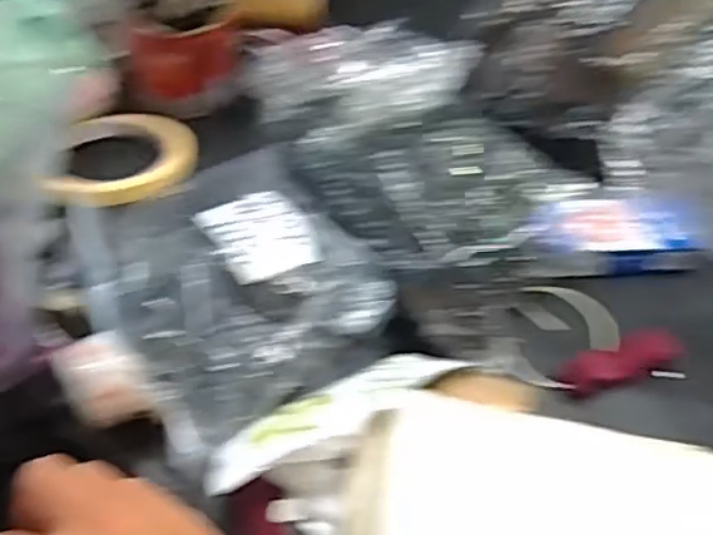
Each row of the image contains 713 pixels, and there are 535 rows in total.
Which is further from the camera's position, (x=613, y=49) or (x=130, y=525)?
(x=613, y=49)

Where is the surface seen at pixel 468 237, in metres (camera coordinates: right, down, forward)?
(0.055, -0.014, 0.394)

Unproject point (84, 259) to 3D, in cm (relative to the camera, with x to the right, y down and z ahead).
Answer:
(-14.5, -0.3, 38.3)

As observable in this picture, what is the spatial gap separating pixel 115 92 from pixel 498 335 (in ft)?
0.914

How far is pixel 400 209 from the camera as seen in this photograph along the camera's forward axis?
394mm

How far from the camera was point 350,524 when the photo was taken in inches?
12.67

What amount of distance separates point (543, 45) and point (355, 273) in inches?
7.76

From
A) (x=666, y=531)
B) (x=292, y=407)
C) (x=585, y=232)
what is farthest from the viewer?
(x=585, y=232)

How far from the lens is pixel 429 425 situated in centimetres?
34.4

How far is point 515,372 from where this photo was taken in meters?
0.414

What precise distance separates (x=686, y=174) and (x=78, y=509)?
1.247 feet

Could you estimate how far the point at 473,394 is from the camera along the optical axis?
398 mm

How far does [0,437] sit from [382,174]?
230 mm

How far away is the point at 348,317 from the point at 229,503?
11.0 centimetres

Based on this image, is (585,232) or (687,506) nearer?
(687,506)

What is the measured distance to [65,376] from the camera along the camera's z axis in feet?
1.071

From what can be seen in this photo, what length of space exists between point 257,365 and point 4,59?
226 millimetres

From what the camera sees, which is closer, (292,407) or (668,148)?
(292,407)

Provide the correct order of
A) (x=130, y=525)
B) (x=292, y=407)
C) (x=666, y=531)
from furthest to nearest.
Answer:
1. (x=292, y=407)
2. (x=666, y=531)
3. (x=130, y=525)

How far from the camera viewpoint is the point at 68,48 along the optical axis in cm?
43.3

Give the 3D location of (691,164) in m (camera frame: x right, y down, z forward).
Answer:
(0.190, -0.058, 0.464)

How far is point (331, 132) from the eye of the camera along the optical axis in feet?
1.468

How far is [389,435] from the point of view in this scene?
33.8 cm
